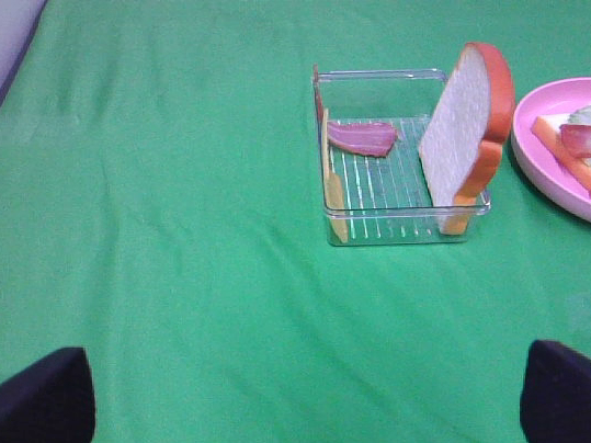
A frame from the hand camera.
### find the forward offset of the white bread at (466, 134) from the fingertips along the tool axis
approximately 31.8 cm

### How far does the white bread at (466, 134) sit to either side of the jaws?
right 12.8 cm

